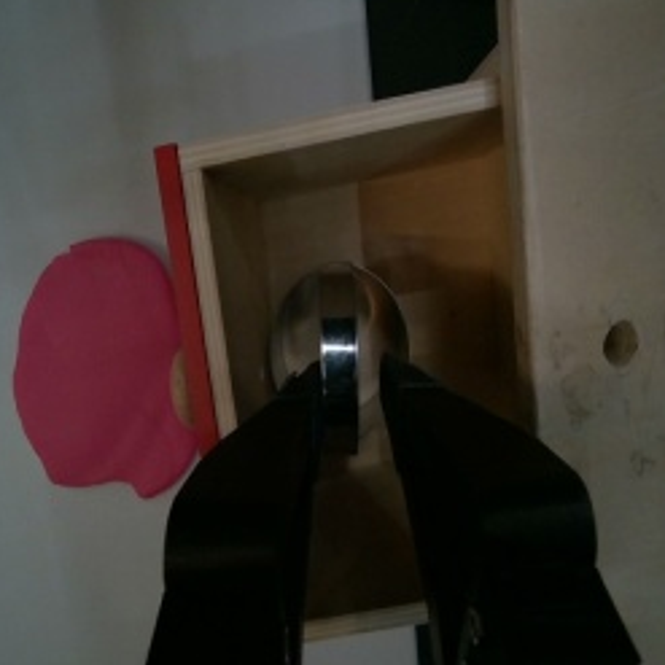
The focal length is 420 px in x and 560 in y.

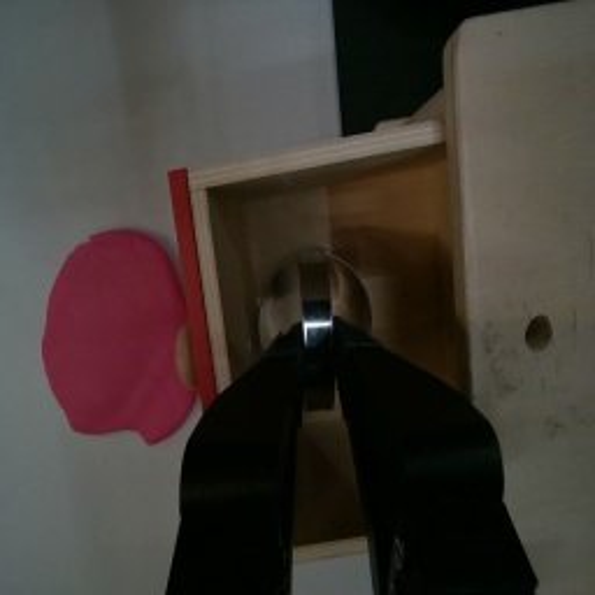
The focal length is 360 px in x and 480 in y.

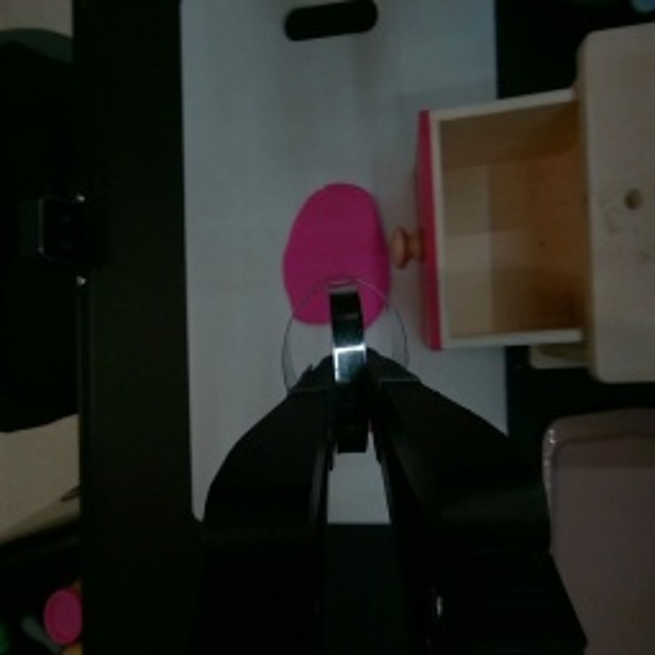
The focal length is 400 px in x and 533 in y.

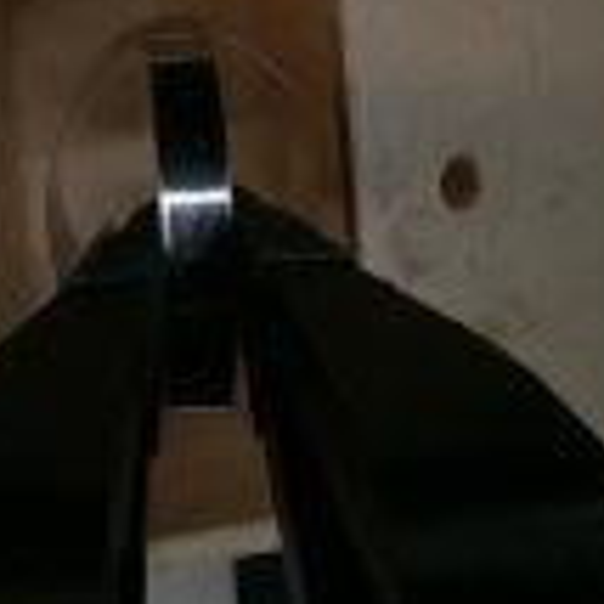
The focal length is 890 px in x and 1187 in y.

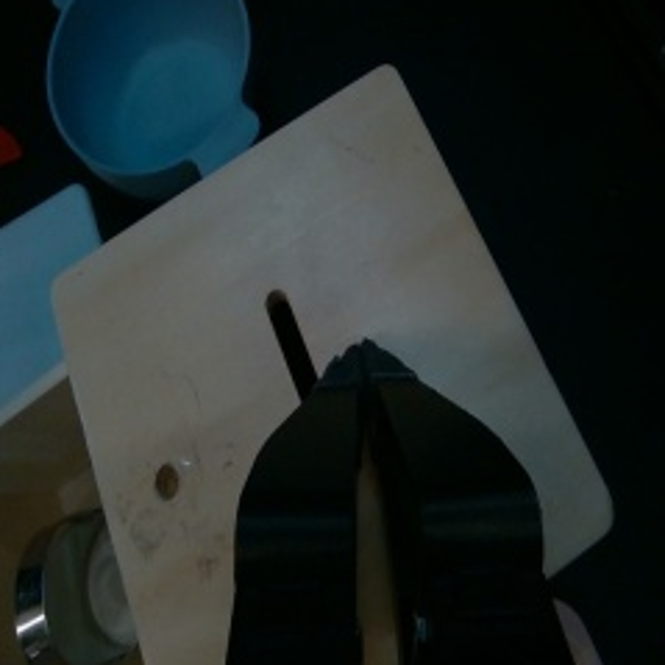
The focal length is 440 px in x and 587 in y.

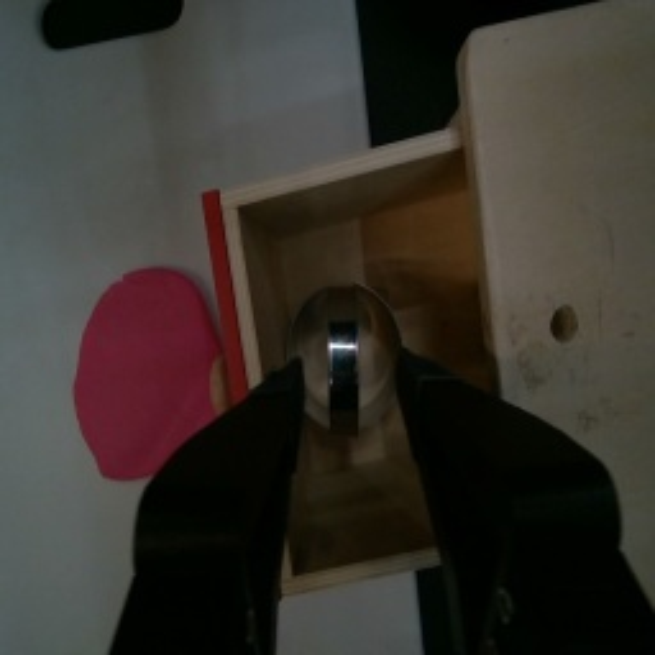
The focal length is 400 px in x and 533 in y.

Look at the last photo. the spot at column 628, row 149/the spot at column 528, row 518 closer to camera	the spot at column 528, row 518
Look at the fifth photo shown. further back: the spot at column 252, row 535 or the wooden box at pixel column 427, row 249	the wooden box at pixel column 427, row 249
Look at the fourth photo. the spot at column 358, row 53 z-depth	174 mm
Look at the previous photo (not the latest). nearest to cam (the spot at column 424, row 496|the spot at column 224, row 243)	the spot at column 424, row 496
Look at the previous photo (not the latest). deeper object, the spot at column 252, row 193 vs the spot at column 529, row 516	the spot at column 252, row 193
